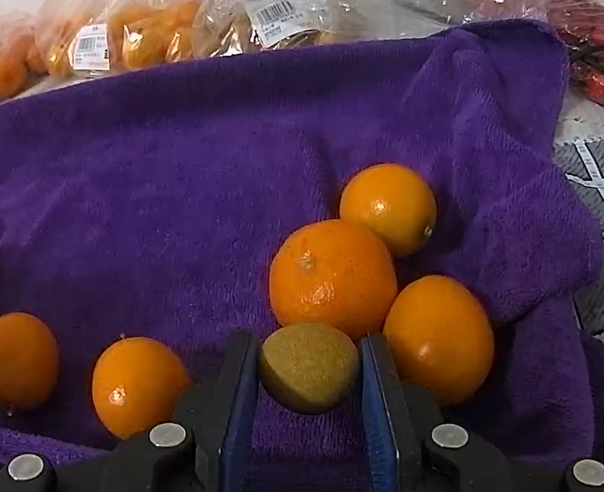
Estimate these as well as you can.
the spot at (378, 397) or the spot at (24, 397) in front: The spot at (378, 397).
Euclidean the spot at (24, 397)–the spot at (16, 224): 12.2 cm.
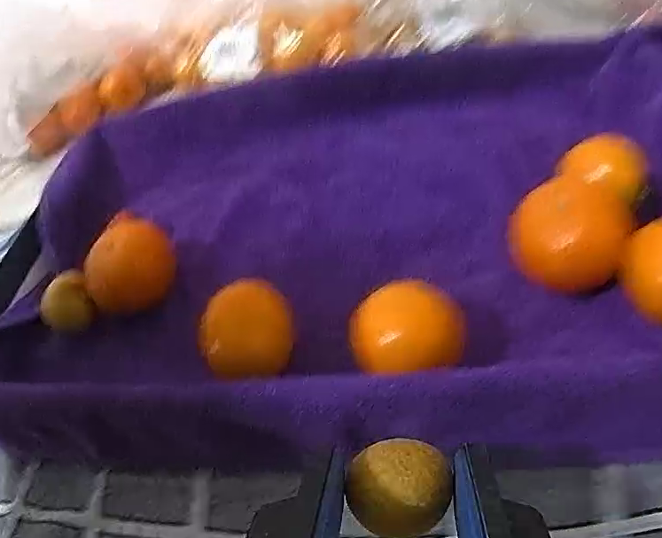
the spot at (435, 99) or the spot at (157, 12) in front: The spot at (435, 99).
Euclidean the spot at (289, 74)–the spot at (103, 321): 16.5 cm.
